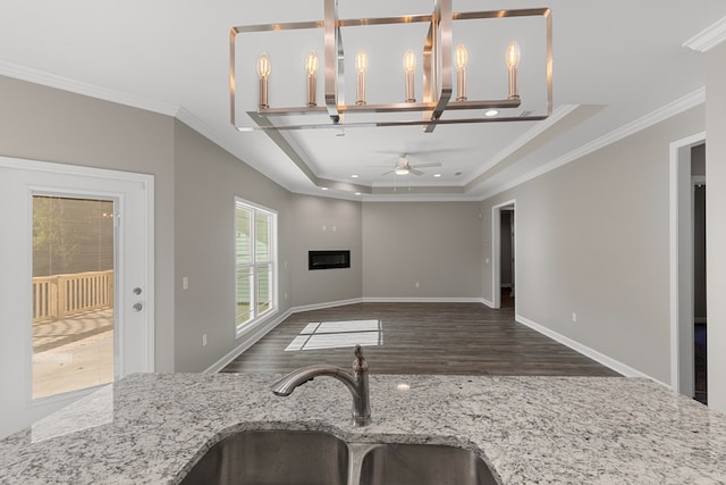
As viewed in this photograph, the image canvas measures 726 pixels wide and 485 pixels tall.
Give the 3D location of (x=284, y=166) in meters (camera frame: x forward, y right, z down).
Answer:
(5.06, -1.16, -1.12)

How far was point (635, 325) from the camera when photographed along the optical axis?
3443 mm

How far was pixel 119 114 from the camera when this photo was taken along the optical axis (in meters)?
2.78

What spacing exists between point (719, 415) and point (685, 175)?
9.44 ft

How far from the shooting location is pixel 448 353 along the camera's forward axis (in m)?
4.31

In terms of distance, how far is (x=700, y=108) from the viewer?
278cm

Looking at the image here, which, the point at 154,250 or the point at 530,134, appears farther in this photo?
the point at 530,134

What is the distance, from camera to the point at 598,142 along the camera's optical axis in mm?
3871

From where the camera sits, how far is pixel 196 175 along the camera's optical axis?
3402mm

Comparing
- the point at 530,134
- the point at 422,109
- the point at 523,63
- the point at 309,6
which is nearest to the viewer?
the point at 422,109

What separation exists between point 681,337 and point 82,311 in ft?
16.2

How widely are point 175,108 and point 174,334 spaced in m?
1.95

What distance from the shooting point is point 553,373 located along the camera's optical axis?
3617 mm

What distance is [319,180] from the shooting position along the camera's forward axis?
263 inches

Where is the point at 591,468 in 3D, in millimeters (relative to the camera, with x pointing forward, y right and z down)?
(764, 507, 501)

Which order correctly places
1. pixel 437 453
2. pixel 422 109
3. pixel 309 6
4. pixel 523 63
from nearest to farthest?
1. pixel 437 453
2. pixel 422 109
3. pixel 309 6
4. pixel 523 63

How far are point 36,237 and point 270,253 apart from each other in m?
3.70

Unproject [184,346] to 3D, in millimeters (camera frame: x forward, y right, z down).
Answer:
(3164, -1642, 959)

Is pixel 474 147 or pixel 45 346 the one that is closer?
pixel 45 346

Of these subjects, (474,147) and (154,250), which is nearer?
(154,250)

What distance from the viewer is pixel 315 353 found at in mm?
4375

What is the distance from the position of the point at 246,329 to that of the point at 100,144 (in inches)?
110

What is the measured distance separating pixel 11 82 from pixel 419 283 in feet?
23.3
